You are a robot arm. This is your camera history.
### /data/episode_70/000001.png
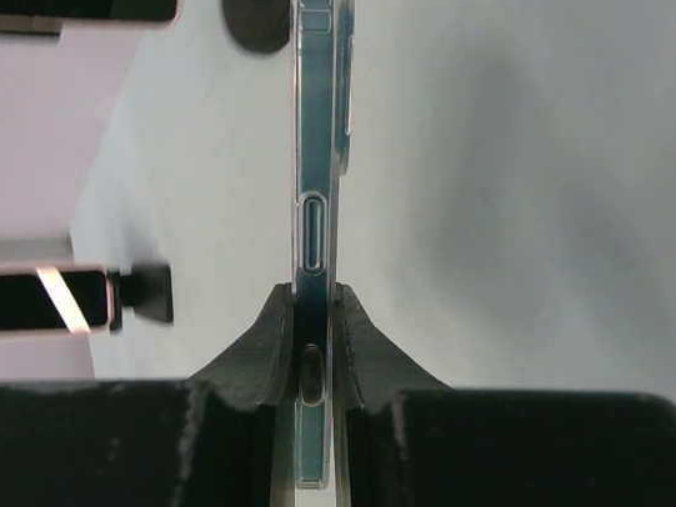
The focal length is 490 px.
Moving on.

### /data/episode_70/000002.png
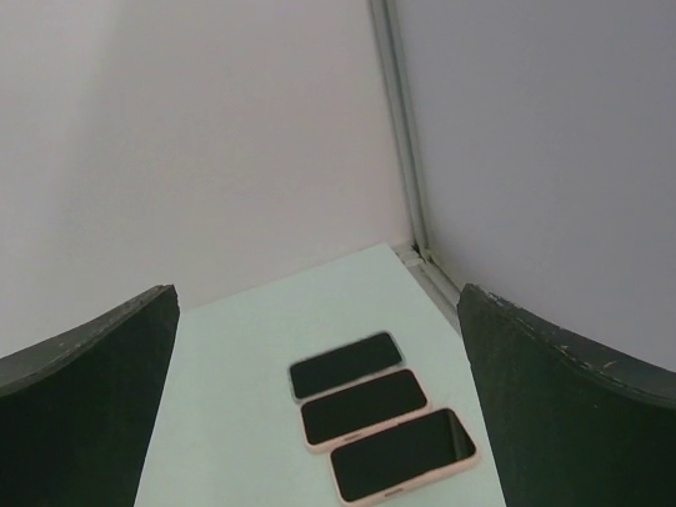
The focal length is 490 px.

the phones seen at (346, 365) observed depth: 642mm
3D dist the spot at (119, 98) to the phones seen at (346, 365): 489mm
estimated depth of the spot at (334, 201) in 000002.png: 829mm
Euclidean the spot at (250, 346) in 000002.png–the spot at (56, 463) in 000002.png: 663mm
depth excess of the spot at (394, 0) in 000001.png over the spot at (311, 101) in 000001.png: 169mm
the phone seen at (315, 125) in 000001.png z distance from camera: 103mm
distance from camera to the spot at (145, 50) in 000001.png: 559mm
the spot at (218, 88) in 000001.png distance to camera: 432mm
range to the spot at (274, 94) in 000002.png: 727mm
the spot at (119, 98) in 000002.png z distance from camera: 674mm
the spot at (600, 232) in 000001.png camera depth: 198mm
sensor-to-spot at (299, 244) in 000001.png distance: 112mm
